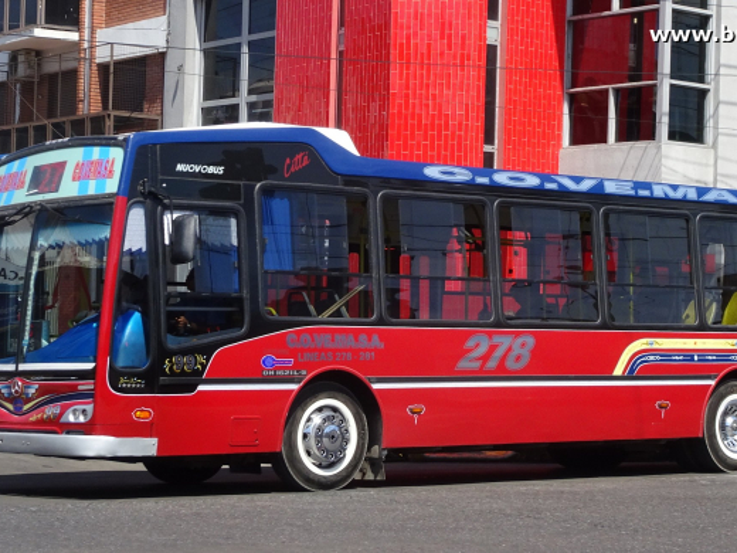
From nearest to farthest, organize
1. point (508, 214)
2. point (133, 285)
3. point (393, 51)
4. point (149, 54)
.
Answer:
point (133, 285), point (508, 214), point (393, 51), point (149, 54)

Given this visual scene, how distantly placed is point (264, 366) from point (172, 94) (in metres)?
18.9

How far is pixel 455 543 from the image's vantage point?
8.70m

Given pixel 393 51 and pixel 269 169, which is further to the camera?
pixel 393 51

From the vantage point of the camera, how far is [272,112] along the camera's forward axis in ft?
90.4

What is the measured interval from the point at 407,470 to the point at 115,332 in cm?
563

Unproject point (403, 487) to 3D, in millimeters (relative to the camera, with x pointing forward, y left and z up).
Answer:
(13020, -320, -1940)

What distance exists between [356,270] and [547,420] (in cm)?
263

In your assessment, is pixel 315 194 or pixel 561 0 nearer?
pixel 315 194

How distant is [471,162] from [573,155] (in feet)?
7.94

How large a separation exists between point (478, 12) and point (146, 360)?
1521cm

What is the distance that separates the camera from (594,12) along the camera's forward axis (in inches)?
1022

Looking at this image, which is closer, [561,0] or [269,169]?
[269,169]

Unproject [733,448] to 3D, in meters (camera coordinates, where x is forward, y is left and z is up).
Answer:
(15.25, -3.97, -1.87)

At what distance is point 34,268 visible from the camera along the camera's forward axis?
1178 centimetres

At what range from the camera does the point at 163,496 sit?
38.2 ft

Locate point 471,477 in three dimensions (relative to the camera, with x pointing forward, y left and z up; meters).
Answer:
(14.83, -1.08, -2.11)

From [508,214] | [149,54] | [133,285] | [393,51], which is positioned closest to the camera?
[133,285]

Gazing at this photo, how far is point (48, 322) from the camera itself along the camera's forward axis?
37.9 feet

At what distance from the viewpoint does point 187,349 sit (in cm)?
1136

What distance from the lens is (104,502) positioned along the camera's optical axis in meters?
10.8

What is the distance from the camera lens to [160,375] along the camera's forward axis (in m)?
11.2

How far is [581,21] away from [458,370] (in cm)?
1470
